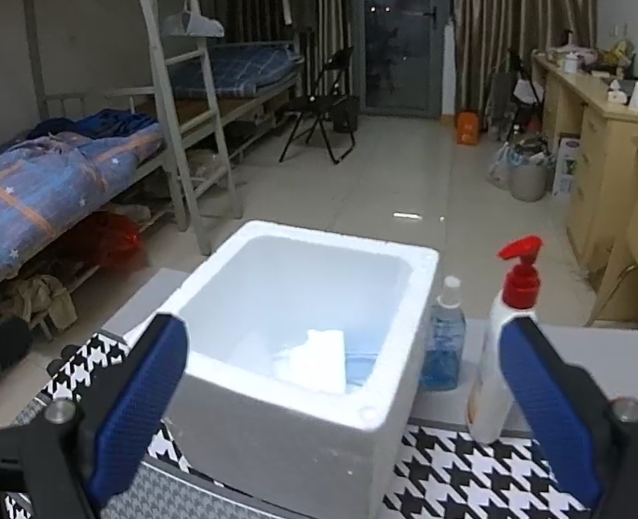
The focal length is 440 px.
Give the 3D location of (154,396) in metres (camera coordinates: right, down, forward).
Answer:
(-0.039, 0.033, 0.096)

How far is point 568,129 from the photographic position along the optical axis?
2.106 m

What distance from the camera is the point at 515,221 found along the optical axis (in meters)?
2.086

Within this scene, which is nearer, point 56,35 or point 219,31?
point 219,31

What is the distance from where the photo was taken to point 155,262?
6.326 ft

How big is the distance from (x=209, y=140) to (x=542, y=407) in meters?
2.796

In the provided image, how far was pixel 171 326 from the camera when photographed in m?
0.108

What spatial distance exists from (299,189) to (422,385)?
2185 millimetres

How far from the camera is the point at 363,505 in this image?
0.260 meters

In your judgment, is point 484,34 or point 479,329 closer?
point 479,329

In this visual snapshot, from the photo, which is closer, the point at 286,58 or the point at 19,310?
the point at 19,310

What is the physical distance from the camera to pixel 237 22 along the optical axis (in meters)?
3.431

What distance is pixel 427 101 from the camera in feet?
11.646

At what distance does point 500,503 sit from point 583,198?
175.1 centimetres

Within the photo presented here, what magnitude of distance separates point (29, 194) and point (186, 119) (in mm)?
1177

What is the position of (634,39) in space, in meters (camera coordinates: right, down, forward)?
(1.908, -1.262, 1.903)

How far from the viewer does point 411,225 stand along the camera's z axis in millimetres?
2126

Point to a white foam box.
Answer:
(299, 373)

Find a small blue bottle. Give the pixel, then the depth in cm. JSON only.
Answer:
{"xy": [443, 336], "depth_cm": 37.7}
